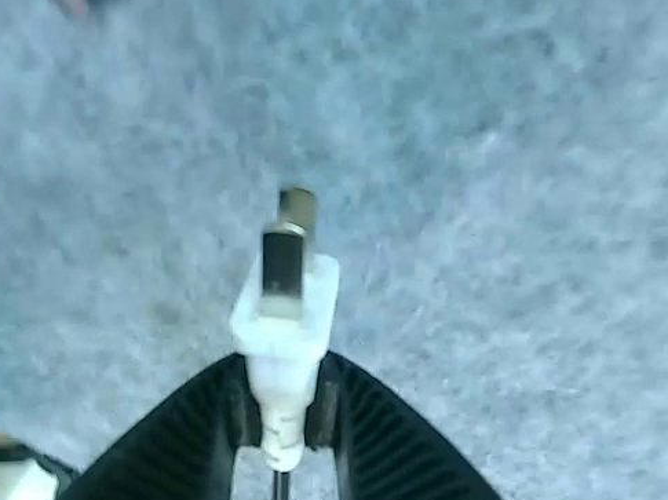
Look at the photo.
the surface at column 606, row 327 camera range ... 13 cm
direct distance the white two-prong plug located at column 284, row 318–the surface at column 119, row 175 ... 6 cm
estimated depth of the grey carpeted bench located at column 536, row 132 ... 11 cm
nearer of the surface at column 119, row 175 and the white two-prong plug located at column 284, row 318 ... the white two-prong plug located at column 284, row 318
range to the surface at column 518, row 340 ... 14 cm
